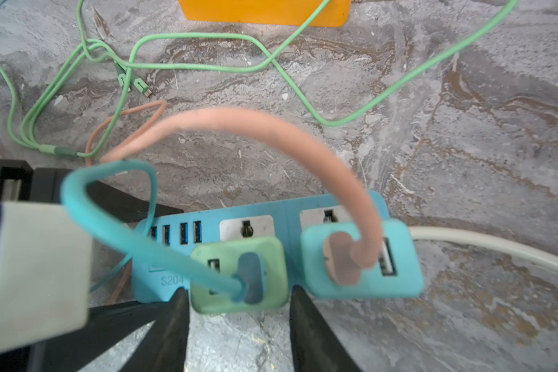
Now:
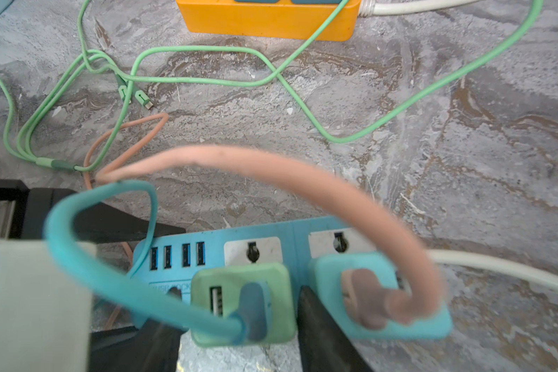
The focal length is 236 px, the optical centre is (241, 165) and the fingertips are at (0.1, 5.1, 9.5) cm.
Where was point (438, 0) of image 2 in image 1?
out of view
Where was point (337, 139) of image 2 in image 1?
[330, 123]
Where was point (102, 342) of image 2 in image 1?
[106, 312]
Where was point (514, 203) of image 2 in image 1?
[501, 182]
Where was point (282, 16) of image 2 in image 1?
[277, 2]
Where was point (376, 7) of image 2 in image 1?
out of view
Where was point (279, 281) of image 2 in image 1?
[273, 253]
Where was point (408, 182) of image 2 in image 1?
[398, 164]
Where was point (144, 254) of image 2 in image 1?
[144, 233]
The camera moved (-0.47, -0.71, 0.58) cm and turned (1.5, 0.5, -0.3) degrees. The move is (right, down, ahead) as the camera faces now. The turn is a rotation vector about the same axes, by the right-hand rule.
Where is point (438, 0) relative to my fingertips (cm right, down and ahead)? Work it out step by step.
Match in image 1: out of view, so can't triangulate
Depth: about 18.7 cm
Right of the camera: about 15.7 cm
Down from the camera: about -12.3 cm
Offset = (right, down, depth) - fingertips = (15.7, -12.3, 18.7) - (0.1, 5.1, 9.5) = (15.6, -17.4, 9.2) cm
Would closing now pinch that exact spot? no
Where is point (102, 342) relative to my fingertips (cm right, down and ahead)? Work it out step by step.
Match in image 1: (106, 312)
Lens distortion: small
Corrected for the turn = (106, 312) rotated by (-1.5, -0.5, 0.3) degrees = (100, 321)
Shift in y = 321 - 342 = -21 px
Pixels from centre = 321 - 165 = 156 px
Depth = (focal length * move down - pixels from centre * move ahead) / shift = (236 * (-0.71) - 156 * 0.58) / (-21) = (-167.56 - 90.48) / (-21) = -258.04 / (-21) = 12.3 cm
Right of the camera: about -7.2 cm
Down from the camera: about 8.6 cm
Offset = (right, down, depth) - fingertips = (-7.2, 8.6, 12.3) - (0.1, 5.1, 9.5) = (-7.3, 3.5, 2.8) cm
Would closing now pinch that exact spot? no
